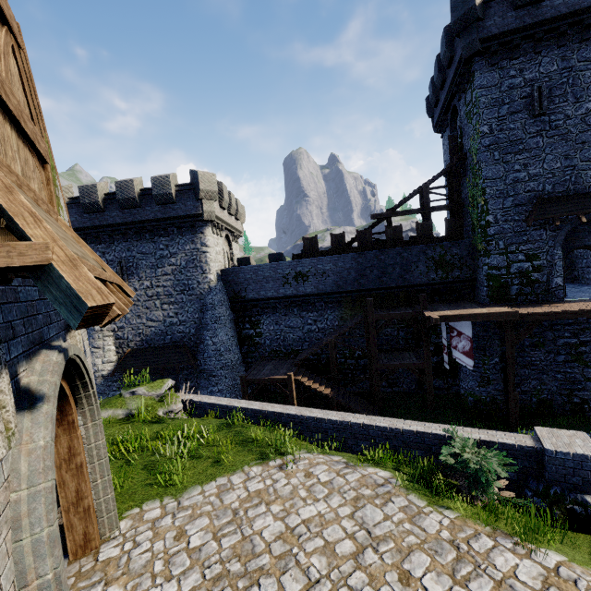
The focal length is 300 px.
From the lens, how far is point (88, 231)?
20.9 m

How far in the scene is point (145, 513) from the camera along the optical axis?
6070mm

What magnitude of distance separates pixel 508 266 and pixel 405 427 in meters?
13.5

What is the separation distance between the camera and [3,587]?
223 cm

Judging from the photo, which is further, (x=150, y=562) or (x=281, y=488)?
(x=281, y=488)

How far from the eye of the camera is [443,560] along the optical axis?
4516 mm

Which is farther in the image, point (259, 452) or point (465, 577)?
point (259, 452)

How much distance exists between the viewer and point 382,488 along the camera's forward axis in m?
6.12

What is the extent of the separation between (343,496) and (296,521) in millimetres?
1088

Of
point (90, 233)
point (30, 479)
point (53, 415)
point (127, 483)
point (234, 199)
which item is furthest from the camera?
point (234, 199)

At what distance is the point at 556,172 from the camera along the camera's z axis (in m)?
15.8

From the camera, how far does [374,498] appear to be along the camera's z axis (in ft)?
19.3

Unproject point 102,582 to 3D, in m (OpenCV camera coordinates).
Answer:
(-3.09, 4.60, 4.74)

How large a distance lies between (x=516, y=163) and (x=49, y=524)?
21.9 metres

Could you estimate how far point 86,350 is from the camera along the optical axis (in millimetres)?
6375

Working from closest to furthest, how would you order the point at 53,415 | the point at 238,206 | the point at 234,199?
the point at 53,415
the point at 234,199
the point at 238,206

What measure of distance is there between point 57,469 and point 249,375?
13.7 metres

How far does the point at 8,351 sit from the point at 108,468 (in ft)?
13.1

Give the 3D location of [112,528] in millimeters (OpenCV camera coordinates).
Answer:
(-3504, 4457, 5648)

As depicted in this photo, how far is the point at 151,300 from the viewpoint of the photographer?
70.8 feet

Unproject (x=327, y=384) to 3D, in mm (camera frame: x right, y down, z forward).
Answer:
(2010, 5621, 18641)

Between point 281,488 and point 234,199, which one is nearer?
point 281,488

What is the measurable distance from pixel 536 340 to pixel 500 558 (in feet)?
51.8
